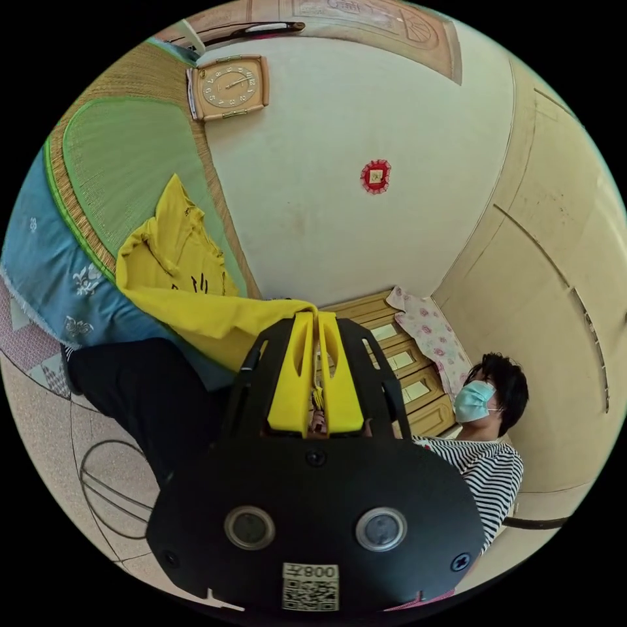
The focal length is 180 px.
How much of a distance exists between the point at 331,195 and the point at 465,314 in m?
2.858

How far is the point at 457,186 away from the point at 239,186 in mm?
2088

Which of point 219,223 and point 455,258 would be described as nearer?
point 219,223

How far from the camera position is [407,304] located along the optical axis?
2.350 meters

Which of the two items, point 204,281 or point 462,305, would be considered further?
point 462,305

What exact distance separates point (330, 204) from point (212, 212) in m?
0.886

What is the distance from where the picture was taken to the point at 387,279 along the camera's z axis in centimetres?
234.9

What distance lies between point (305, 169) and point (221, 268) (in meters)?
0.869

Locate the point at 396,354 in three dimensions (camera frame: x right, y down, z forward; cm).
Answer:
(97.0, 44.4, 207.7)

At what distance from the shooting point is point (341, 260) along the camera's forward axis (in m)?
1.816

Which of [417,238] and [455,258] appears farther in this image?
[455,258]

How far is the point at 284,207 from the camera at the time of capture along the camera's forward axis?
3.915 feet

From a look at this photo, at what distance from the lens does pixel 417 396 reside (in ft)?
5.896

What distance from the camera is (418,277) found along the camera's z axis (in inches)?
99.48

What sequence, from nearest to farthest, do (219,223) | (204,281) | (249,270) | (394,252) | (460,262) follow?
(204,281) < (219,223) < (249,270) < (394,252) < (460,262)

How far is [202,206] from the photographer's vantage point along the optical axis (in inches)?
25.51

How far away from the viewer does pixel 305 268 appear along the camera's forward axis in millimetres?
1773

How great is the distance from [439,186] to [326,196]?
1.185m

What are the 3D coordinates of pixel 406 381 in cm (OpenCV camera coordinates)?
(104.7, 73.3, 190.3)

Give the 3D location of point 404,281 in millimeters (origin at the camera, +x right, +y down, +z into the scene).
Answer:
(1306, -544, 2494)

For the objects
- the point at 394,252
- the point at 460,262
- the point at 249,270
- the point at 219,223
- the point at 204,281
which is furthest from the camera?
the point at 460,262

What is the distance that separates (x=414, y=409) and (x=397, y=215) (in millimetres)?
2024

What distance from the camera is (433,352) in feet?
6.174
